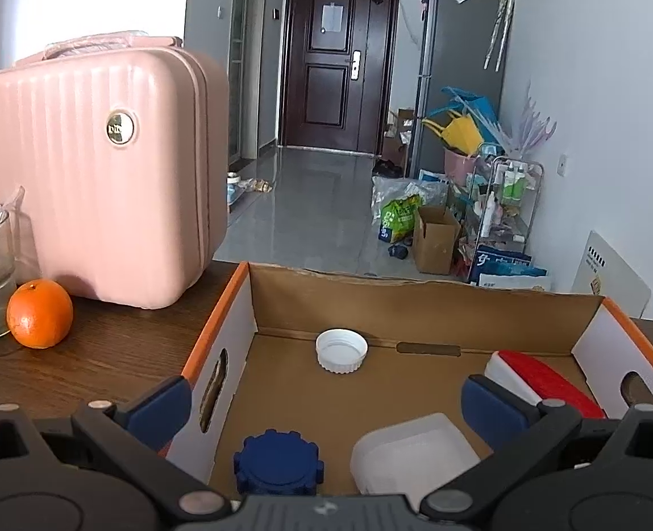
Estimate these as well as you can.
which farther the white plastic container at (412, 453) or the open cardboard box at (421, 305): The open cardboard box.
distance camera to the white cap at (341, 350): 33.4 centimeters.
distance from the white cap at (341, 350) to the white plastic container at (412, 453): 13.3 centimeters.
the orange at (40, 313) depth: 29.4 centimeters.
distance between the orange at (40, 313) and the open cardboard box at (421, 305): 31.9 centimeters.
the pink suitcase at (91, 168) distance from the surface at (189, 272): 12.6 centimeters.
